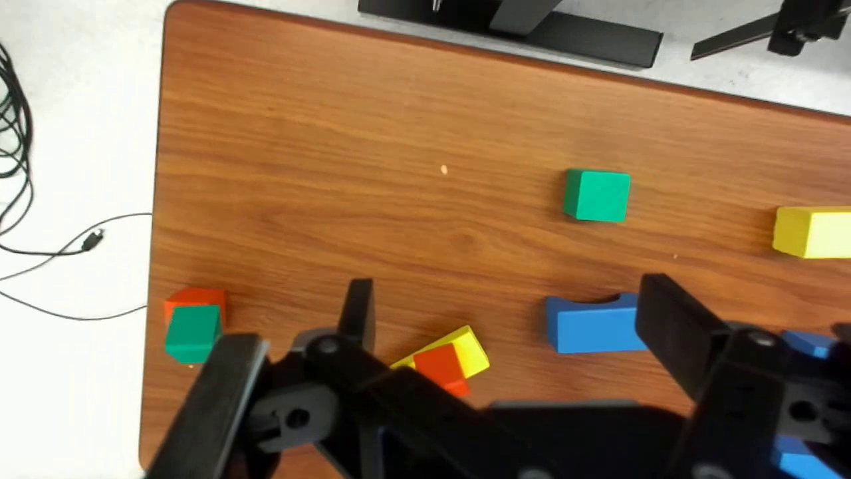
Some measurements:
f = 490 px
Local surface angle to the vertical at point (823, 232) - 88 degrees
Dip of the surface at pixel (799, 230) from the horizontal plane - 75 degrees
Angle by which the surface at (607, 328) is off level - 2 degrees
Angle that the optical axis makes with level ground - 78 degrees
